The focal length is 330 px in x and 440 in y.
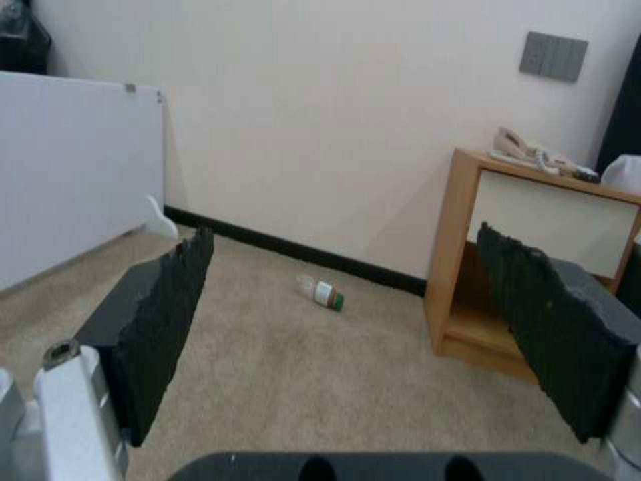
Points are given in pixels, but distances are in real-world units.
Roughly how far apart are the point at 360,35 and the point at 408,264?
636 mm

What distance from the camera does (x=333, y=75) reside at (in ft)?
3.666

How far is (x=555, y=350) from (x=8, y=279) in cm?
111.3

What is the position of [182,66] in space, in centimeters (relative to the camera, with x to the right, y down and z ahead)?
(-52.3, -48.6, 121.0)

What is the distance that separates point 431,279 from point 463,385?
0.343 metres

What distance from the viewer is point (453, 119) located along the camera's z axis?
108.2cm

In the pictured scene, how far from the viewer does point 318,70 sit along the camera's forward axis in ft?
3.684

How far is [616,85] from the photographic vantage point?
976 mm

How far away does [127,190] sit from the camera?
3.769 feet

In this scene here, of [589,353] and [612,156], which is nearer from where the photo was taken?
[589,353]

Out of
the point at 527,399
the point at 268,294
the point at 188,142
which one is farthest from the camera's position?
the point at 188,142

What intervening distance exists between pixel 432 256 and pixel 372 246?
0.223 m

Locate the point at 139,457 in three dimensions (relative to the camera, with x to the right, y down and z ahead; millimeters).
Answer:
(-318, 287, 559)

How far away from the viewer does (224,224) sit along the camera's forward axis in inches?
52.67

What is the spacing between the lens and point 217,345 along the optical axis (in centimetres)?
81.7

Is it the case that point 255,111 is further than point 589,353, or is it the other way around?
point 255,111

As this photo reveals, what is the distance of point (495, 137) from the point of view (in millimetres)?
1037

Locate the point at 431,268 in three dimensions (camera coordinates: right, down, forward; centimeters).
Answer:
(39.6, 8.1, 116.8)

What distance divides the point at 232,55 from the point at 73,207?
631 millimetres

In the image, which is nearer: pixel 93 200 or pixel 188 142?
pixel 93 200

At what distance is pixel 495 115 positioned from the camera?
1.055m

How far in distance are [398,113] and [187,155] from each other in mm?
825

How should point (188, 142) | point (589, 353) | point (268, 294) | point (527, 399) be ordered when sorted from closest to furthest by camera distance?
point (589, 353)
point (527, 399)
point (268, 294)
point (188, 142)
